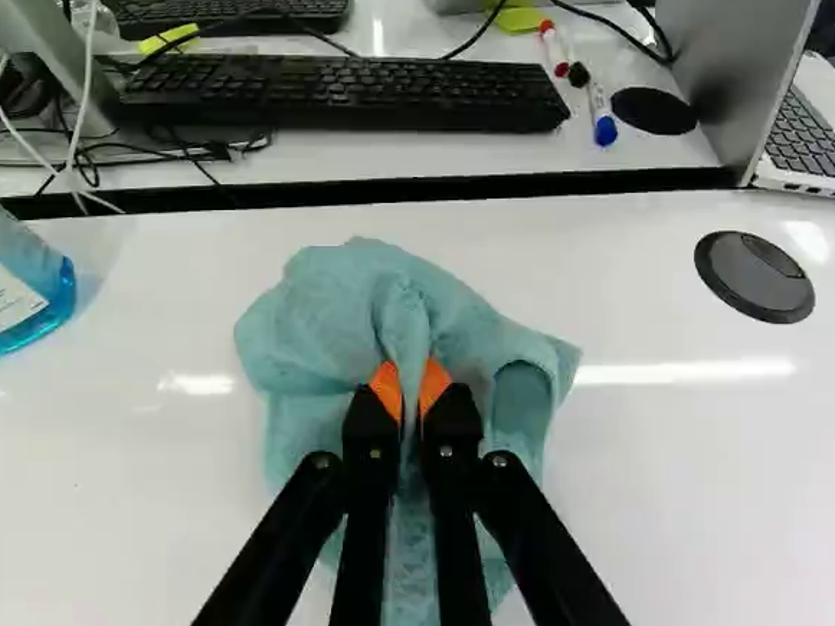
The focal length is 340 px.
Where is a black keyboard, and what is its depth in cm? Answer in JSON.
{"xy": [187, 89], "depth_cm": 32.6}
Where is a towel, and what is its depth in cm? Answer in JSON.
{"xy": [354, 305], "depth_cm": 18.5}
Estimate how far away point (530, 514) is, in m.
0.10
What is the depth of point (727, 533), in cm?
17.5
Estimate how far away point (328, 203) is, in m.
0.32
